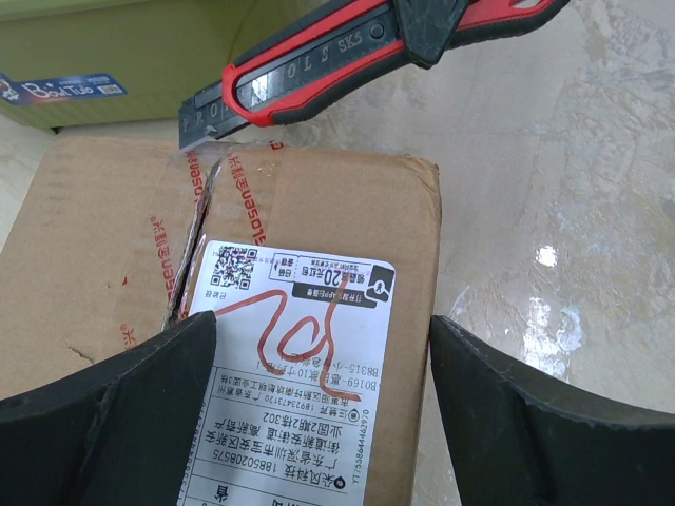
distance camera the red-and-black utility knife
Give it in centimetres. Just the number.
15.0
How far do I need to slide sideways to line up with the red-and-black utility knife? Give it in centimetres.
right 1.0
